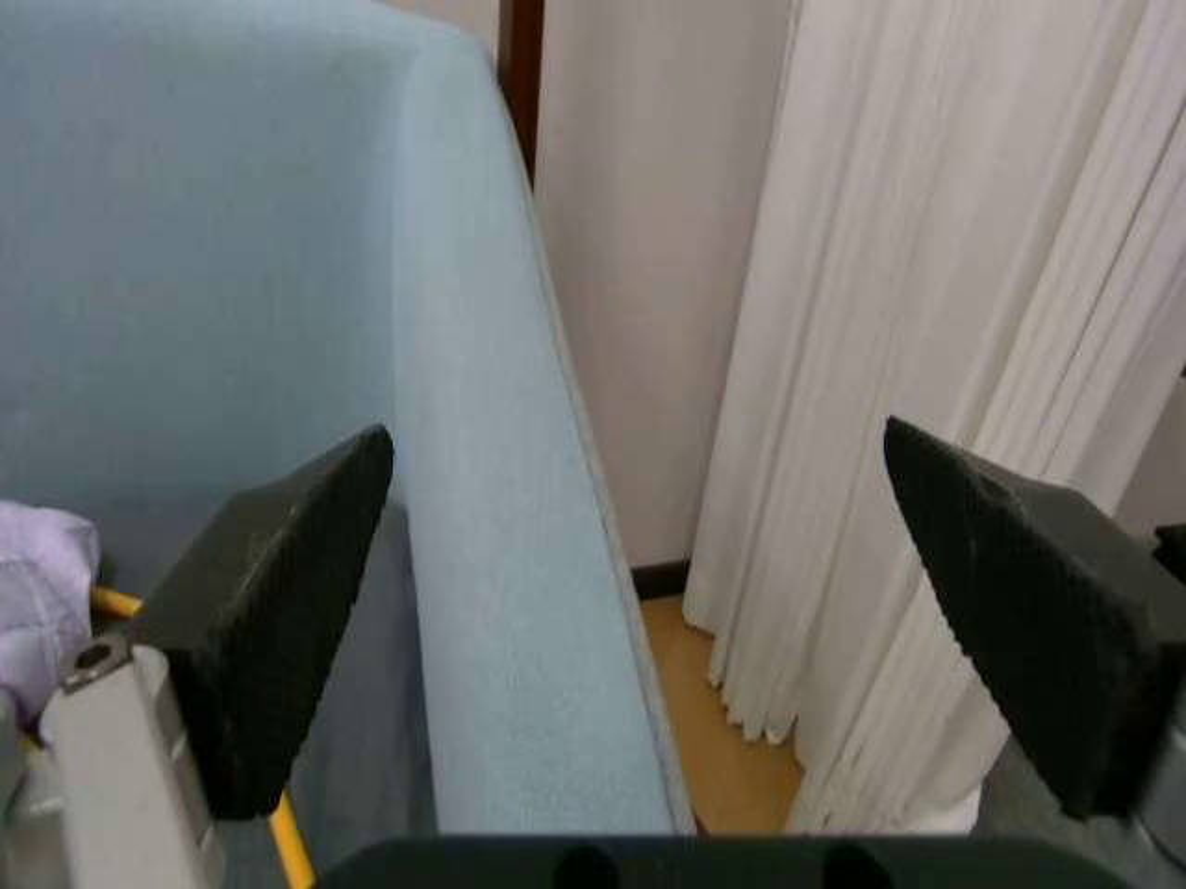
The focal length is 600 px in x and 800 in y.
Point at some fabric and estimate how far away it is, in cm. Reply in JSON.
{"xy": [966, 260], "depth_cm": 60.9}
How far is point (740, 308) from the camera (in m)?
0.922
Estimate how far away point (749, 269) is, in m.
0.894
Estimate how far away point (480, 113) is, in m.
0.545
